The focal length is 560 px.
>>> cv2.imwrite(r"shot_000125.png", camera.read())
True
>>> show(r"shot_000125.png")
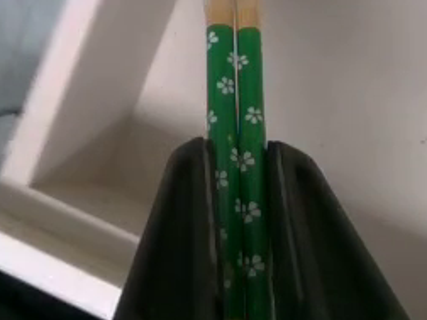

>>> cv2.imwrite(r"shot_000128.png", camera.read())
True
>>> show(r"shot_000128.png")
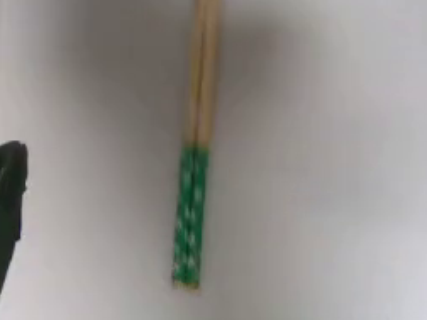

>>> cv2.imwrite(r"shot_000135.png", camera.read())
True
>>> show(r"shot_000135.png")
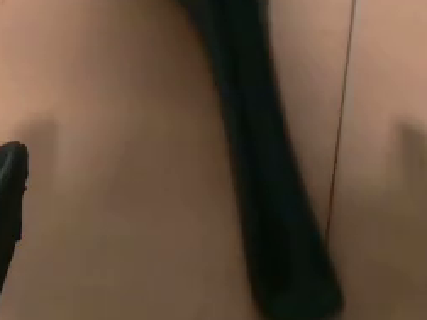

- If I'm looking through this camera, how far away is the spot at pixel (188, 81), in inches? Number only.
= 7.2
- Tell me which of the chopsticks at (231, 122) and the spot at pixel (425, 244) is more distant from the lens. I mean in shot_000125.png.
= spot at pixel (425, 244)
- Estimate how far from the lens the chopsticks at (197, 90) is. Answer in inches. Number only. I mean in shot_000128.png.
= 11.9
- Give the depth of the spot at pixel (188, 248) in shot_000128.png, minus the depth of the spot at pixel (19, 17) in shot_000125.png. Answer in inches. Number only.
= -20.9
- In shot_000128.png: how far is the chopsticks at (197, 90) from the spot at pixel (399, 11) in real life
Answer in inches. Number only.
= 4.5
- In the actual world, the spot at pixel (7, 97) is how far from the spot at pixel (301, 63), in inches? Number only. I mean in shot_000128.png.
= 6.3
